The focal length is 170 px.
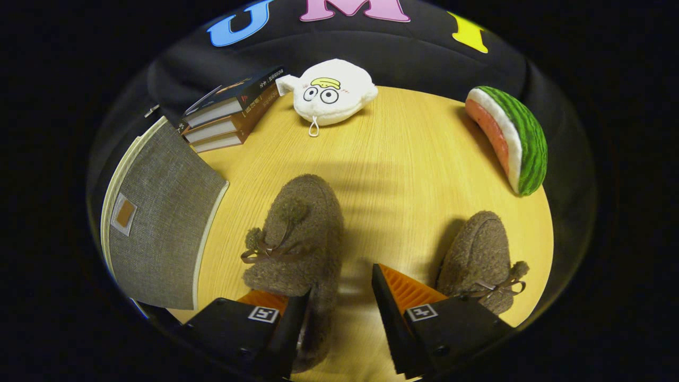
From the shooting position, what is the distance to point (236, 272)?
17.6 cm

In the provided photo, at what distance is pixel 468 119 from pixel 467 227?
0.36 meters

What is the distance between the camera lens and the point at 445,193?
0.687ft

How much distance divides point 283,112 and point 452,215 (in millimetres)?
417

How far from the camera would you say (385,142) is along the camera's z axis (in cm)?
26.8

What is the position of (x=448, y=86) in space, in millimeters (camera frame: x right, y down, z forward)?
(395, -481, 431)

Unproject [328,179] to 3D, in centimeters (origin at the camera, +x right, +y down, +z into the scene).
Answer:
(-2.1, -3.0, 23.9)

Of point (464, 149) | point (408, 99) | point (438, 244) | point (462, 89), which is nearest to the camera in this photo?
point (438, 244)

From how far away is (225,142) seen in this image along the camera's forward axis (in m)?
0.29

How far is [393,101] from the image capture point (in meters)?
0.35

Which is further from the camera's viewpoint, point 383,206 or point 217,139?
point 217,139

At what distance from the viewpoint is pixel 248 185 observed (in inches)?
9.75

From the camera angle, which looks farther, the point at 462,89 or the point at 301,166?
the point at 462,89

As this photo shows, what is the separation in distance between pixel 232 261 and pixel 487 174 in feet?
1.38

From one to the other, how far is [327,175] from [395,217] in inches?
4.48

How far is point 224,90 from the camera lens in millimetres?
243

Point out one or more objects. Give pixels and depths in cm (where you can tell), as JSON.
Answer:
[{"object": "plush watermelon slice", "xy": [511, 138]}, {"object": "round pale wooden table", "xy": [403, 159], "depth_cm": 24.6}]

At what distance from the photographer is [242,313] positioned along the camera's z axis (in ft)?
0.18
